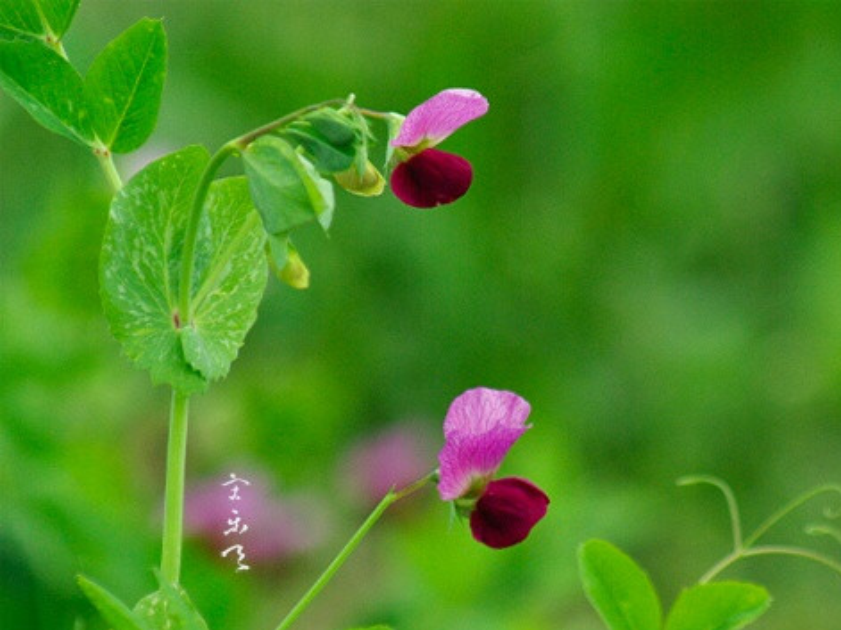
* **the plant stalk located at column 338, row 564 range from camera:** 51.6 cm
* **true distance the pink petal located at column 479, row 438 to the pea flower located at column 479, row 463:** 0.8 cm
* **pixel column 149, row 222 ↔ pixel column 268, row 200 distance:** 4.6 cm
* **the pea flower located at column 479, row 463 distance from viewpoint:** 54.8 cm
* **3D distance between the green stem located at column 208, row 184 and the plant stalk located at column 338, row 564:** 7.6 cm
* **distance camera to the pink petal located at column 479, row 438:** 54.2 cm
* **the green stem located at column 208, row 184 depth:** 51.1 cm
